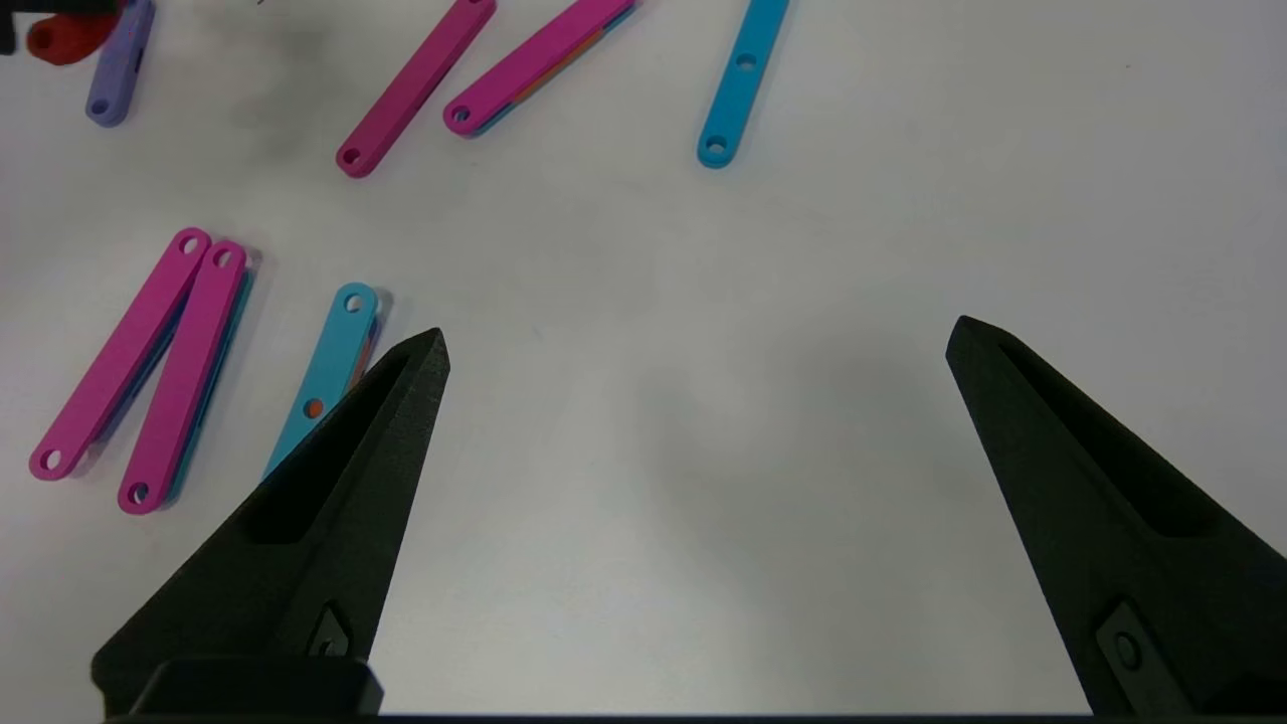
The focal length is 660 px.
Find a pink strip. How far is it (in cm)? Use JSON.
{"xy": [82, 418], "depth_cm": 29.0}
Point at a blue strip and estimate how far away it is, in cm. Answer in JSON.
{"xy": [752, 48], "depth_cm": 32.3}
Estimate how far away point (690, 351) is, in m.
0.287
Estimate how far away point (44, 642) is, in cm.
27.4
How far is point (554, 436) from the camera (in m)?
0.281
